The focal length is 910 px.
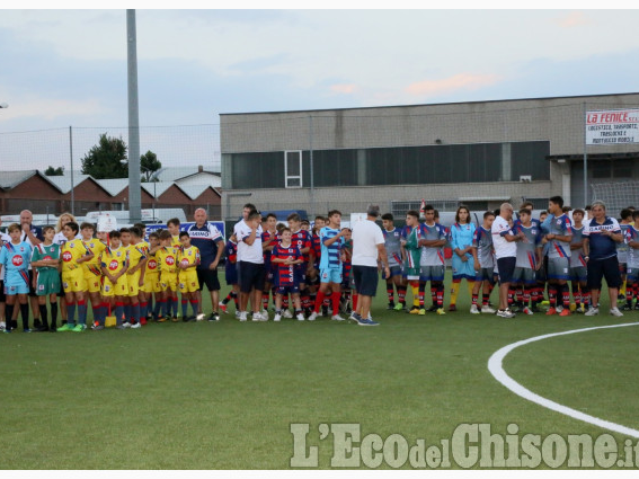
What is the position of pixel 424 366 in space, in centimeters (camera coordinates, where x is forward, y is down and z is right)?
(977, 136, 112)

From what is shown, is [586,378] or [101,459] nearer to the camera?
[101,459]

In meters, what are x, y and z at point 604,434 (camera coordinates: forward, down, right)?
(6.43, 1.37, 2.00)

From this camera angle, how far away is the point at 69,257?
46.3 feet

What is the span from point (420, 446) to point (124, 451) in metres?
1.99

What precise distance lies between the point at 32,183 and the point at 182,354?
49.3 metres

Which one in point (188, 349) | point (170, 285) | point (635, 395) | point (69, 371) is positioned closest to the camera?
point (635, 395)

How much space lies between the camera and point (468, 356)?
1052 cm

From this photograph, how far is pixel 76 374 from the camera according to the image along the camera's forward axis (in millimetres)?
9552

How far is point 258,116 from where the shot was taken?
43.4 meters

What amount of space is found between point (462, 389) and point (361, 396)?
0.97 m

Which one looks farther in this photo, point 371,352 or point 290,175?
point 290,175

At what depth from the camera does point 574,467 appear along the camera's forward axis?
5631 mm

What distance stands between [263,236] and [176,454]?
10.4 metres

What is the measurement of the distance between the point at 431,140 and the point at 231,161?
31.8ft

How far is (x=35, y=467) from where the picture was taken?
5742 mm

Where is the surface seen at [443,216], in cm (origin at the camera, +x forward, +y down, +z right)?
(3519, -87, 477)

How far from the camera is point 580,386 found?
334 inches

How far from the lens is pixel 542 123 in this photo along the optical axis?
40.5 m

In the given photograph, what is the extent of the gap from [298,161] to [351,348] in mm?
31765

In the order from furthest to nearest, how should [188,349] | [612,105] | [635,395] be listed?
1. [612,105]
2. [188,349]
3. [635,395]

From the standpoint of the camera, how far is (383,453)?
6.05 meters
